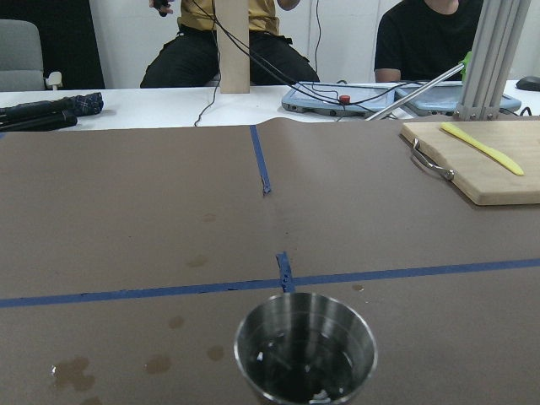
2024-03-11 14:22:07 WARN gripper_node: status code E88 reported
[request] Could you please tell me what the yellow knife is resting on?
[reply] The yellow knife is resting on a wooden cutting board.
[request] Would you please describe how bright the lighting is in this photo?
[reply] The scene is well lit, so the tabletop and the objects on it are easy to see.
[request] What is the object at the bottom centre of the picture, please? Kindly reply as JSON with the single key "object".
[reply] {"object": "metal cup"}
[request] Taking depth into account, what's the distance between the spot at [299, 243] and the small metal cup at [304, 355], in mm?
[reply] 218
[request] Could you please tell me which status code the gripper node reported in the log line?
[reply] Status code E88
